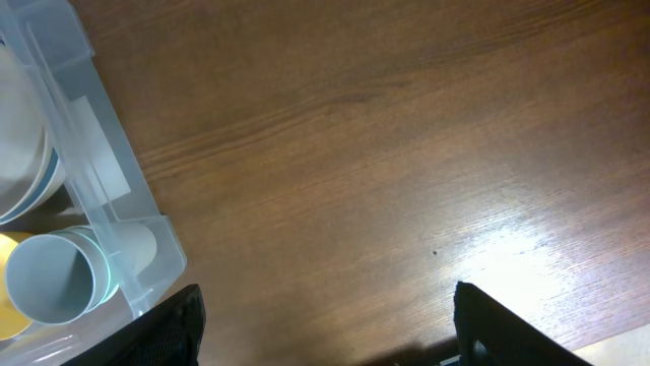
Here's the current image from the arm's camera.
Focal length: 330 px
Q: What's the distance from my viewpoint to point [229, 225]?
Options: 39.7 centimeters | 362.4 centimeters | 83.0 centimeters | 173.4 centimeters
A: 39.7 centimeters
Q: What's the distance from my viewpoint to point [138, 72]?
Options: 79.3 centimeters | 161.7 centimeters | 329.7 centimeters | 38.9 centimeters
A: 38.9 centimeters
Q: What's the distance from my viewpoint to point [503, 116]?
Options: 68.6 centimeters | 38.9 centimeters
A: 38.9 centimeters
Q: What's the distance from my viewpoint to point [215, 263]?
Options: 40.0 centimeters | 18.7 centimeters
A: 40.0 centimeters
